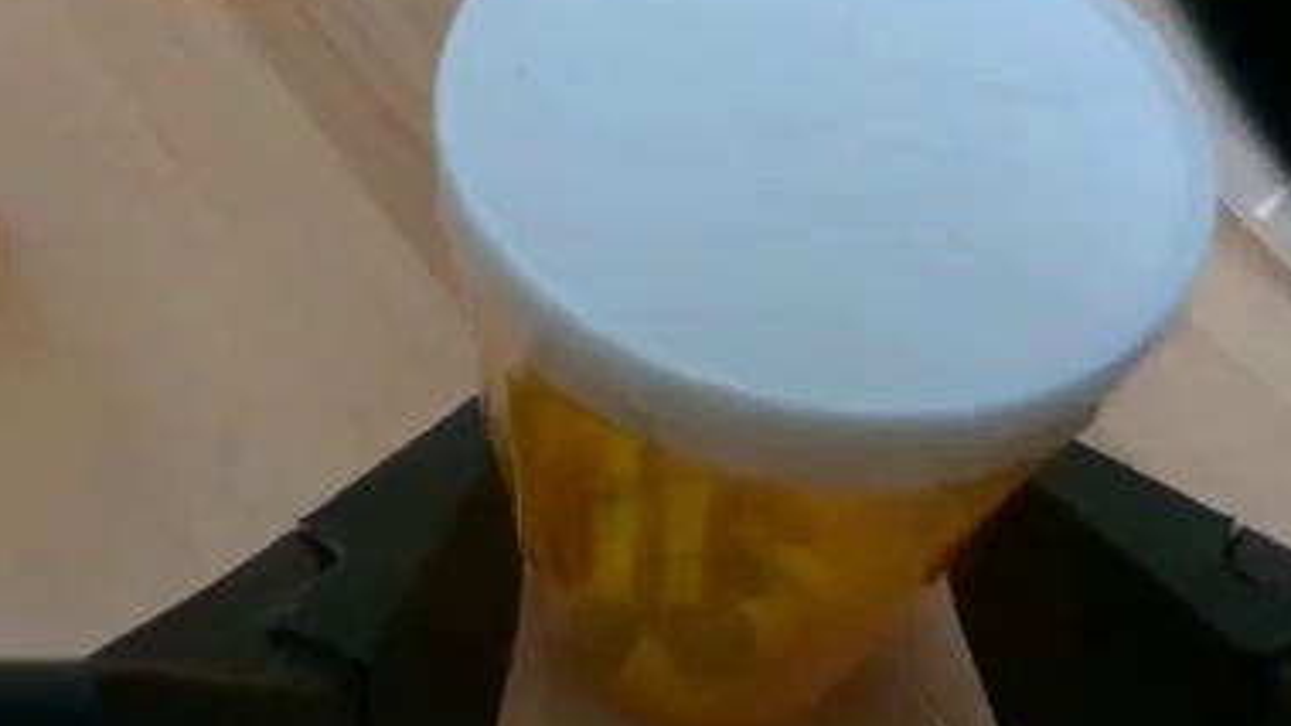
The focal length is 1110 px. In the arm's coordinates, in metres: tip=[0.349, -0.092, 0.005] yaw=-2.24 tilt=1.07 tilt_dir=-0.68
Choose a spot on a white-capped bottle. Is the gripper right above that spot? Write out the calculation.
White-capped bottle: pixel (819, 270)
Spot straight below the gripper: (747, 430)
Offset right in the image ≈ -0.002 m
Offset up in the image ≈ -0.021 m, ignoring height (the point only appears above the landing spot because of the viewpoint)
Image right, in the arm's axes = (cos(yaw), sin(yaw)) = (cos(-2.24), sin(-2.24)) = (-0.620, -0.784)
Image up, in the arm's axes = (-sin(yaw), cos(yaw)) = (0.784, -0.620)
Move = offset right · image right + offset up · image up = -0.002 · (-0.620, -0.784) + (-0.021) · (0.784, -0.620) = (-0.015, 0.015) m
New position = tip + move = (0.349, -0.092) + (-0.015, 0.015) = (0.334, -0.077) m
Length of the move = √((-0.015)² + 0.015²) = 0.021 m
Lined up (within 0.02 m)? 0.021 ≥ 0.02, so no
